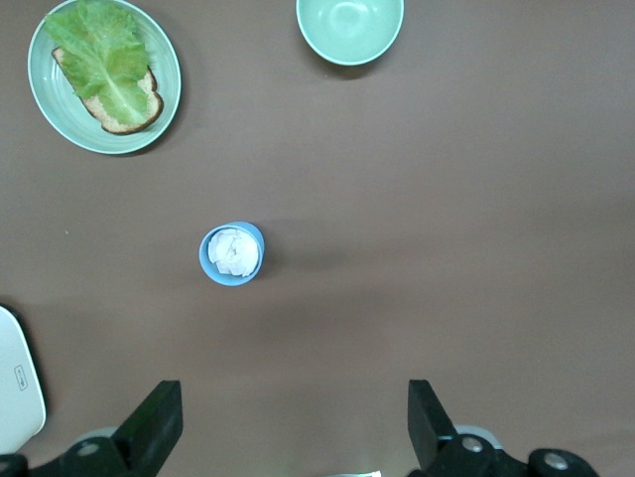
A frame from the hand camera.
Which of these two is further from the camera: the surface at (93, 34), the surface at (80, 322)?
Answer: surface at (80, 322)
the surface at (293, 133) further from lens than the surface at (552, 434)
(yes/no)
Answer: No
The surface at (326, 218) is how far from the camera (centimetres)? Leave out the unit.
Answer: 58
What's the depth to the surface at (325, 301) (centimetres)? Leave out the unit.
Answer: 61
